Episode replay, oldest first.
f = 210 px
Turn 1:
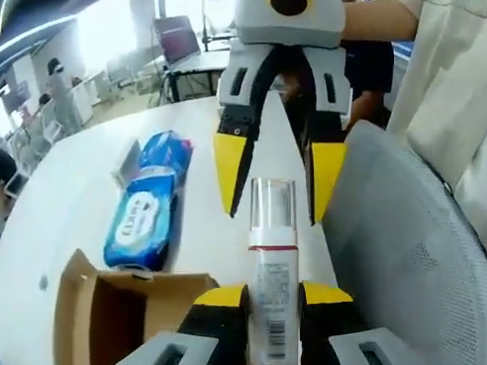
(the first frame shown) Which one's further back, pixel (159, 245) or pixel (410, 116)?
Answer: Pixel (159, 245).
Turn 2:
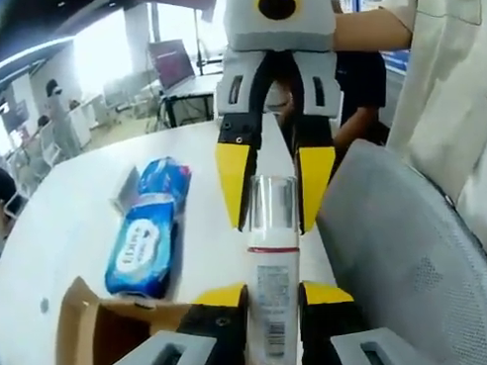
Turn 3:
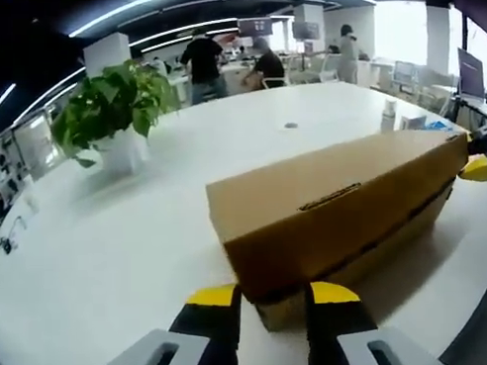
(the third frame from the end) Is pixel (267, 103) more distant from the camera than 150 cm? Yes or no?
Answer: No.
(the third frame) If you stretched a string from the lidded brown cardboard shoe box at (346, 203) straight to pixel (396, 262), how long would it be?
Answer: 18.4 cm.
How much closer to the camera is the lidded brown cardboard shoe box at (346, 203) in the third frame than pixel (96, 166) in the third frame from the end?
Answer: 41.8 cm.
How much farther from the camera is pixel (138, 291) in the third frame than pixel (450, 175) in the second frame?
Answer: 9.1 cm.
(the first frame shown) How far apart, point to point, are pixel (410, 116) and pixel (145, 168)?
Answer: 46.2 cm.
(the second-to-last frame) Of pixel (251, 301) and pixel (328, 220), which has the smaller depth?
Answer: Pixel (251, 301).
